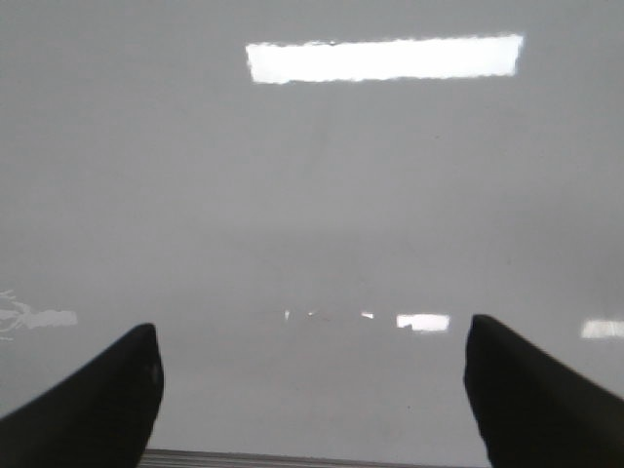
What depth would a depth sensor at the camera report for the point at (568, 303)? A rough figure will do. The depth at the point at (568, 303) is 31 cm.
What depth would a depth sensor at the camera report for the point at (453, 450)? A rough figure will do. The depth at the point at (453, 450) is 30 cm.
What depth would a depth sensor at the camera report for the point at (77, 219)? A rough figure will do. The depth at the point at (77, 219) is 33 cm.
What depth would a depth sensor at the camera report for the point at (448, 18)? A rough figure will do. The depth at the point at (448, 18) is 33 cm.
